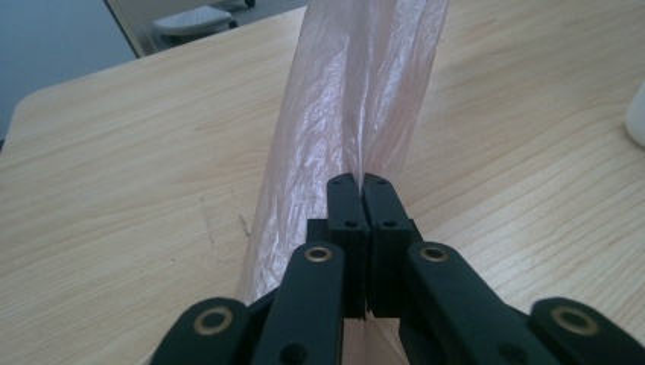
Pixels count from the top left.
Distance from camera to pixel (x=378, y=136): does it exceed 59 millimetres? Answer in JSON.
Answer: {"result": true}
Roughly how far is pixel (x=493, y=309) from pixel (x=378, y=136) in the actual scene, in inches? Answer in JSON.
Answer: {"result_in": 3.1}
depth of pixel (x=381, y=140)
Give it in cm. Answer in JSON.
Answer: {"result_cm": 12.3}
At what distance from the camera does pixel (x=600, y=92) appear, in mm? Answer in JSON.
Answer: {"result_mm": 250}
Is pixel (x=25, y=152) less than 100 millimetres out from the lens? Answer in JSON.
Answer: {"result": false}
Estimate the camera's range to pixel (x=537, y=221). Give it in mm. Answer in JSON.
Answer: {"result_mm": 182}
